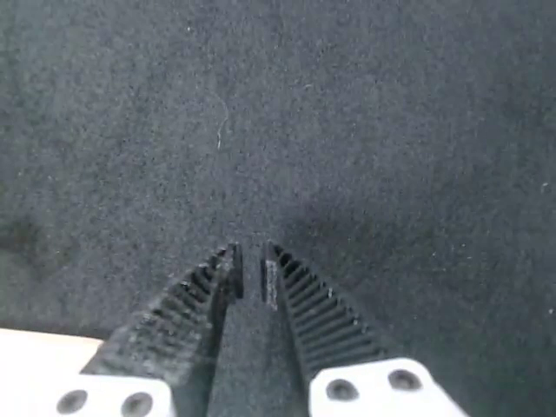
depth to the spot at pixel (101,113): 156 millimetres
sensor-to-spot at pixel (36,119) distance: 155 millimetres
less depth (the spot at pixel (317,373) vs the spot at pixel (282,184)): the spot at pixel (317,373)
distance between the spot at pixel (36,119) and the spot at pixel (101,113): 25 millimetres
camera-to-spot at pixel (439,106) distance: 157 millimetres
the spot at pixel (496,154) range from camera: 156 millimetres
viewer distance to the spot at pixel (98,327): 151 millimetres
